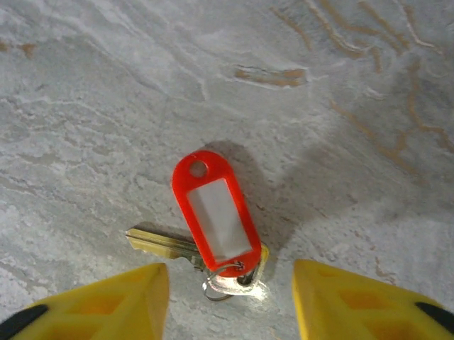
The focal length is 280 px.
The brass key at pixel (159, 243), relative to the gripper: left side or right side?
left

In which direction and by how much should the end effector translate sideways to align with the red tag at pixel (215, 216), in cm? Use signs: + is right.
-0.6

Camera distance of the red tag at pixel (215, 216), in cm?
10.1

Looking down the gripper's axis, how far ahead of the tips is the brass key at pixel (159, 243), in cm?
1.1

